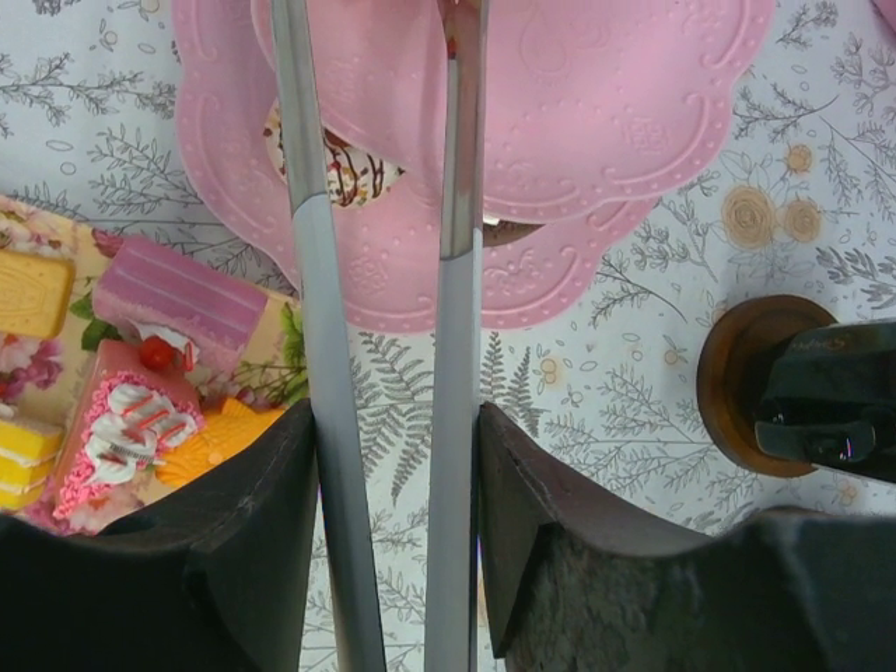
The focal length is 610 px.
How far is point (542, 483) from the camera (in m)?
0.091
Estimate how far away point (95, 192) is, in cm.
28.3
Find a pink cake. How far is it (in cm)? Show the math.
Location: (157, 290)
Edge pixels: (106, 273), (250, 338)
Span in the image = √((250 - 106)² + (338 - 273)²) = 158 px
True span ≈ 6.4 cm
Distance from the camera = focal length · true span / span in the image = 610 · 6.4 / 158 = 24.7 cm
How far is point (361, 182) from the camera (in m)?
0.279
